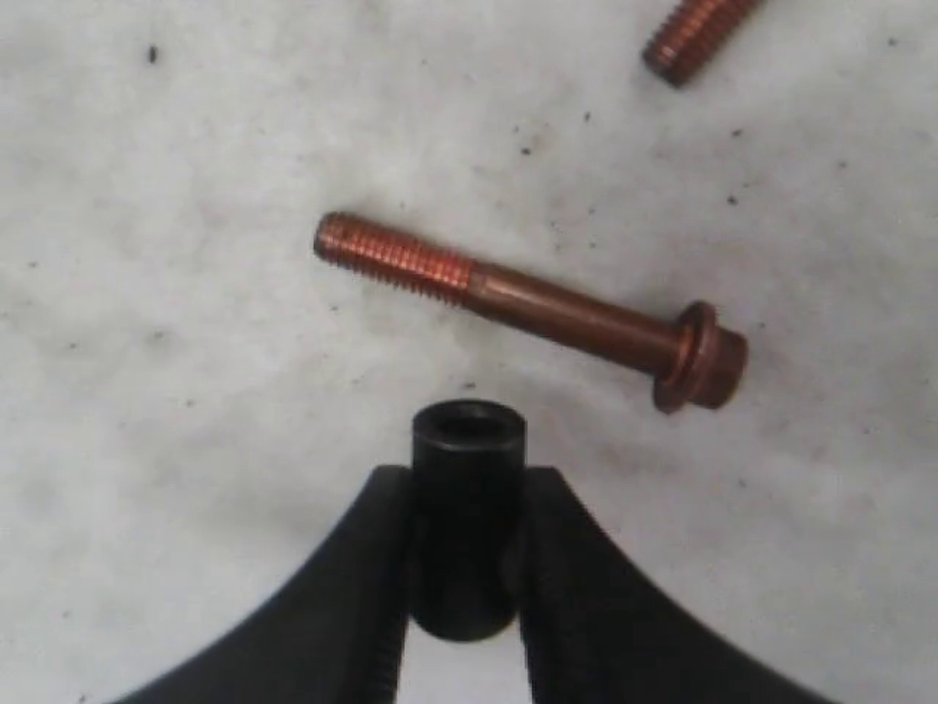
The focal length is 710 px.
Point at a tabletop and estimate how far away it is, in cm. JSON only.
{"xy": [148, 442], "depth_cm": 13.9}
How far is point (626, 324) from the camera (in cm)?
12.0
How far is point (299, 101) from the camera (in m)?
0.119
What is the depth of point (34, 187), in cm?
12.4
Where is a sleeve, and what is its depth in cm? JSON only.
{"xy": [465, 514], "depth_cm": 10.4}
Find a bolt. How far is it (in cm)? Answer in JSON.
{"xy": [534, 313], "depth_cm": 12.0}
